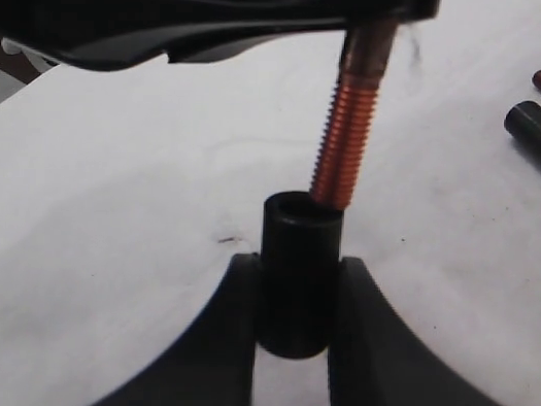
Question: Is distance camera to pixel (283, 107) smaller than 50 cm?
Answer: yes

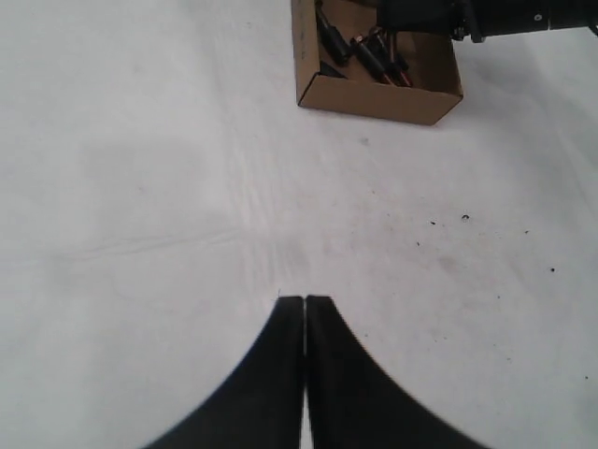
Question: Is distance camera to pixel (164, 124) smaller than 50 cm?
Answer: yes

